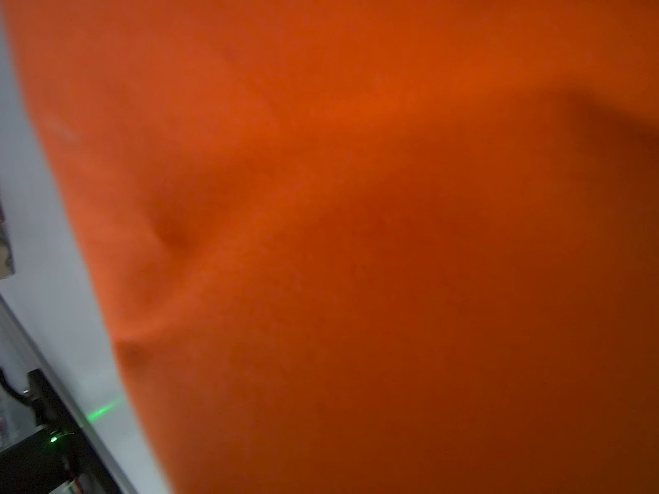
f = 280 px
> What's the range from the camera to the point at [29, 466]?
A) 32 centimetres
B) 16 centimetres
A)
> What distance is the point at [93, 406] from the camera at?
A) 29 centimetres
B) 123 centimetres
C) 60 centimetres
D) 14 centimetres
A)
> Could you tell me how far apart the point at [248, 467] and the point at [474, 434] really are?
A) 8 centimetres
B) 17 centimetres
A)
